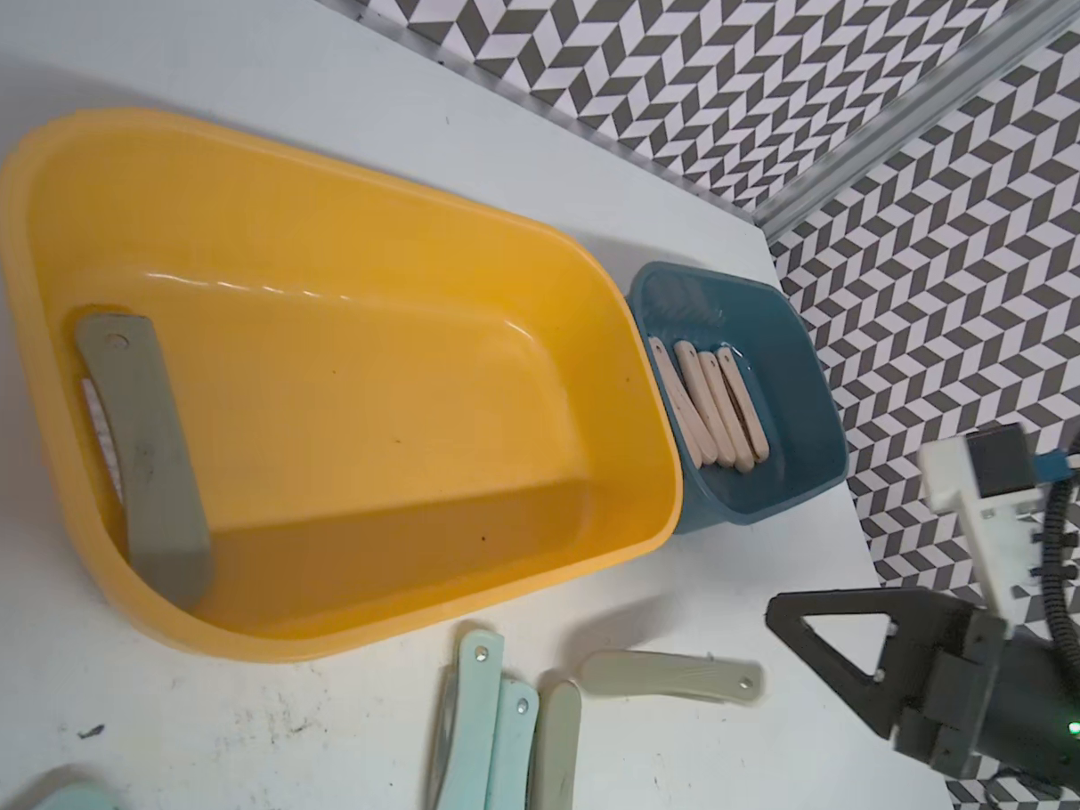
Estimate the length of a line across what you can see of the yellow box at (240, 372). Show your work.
True size: about 24.6 cm
Endpoints: (41, 429), (604, 271)
Size in the image = sqrt((604 - 41)^2 + (429 - 271)^2) = 585 px
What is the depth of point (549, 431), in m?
0.362
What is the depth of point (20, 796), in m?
0.170
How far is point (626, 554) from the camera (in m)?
0.290
